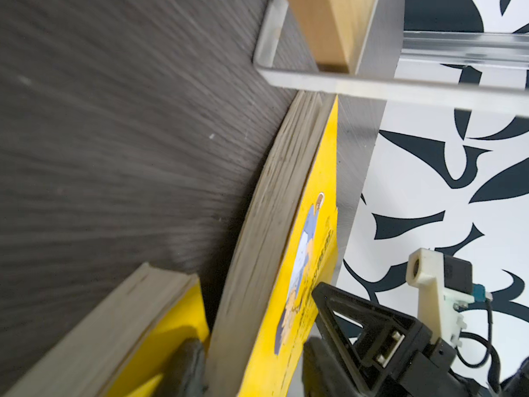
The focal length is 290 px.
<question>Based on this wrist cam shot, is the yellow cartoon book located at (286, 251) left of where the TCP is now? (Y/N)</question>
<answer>N</answer>
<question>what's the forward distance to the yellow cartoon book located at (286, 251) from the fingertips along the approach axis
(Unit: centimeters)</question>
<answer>3.0 centimeters</answer>
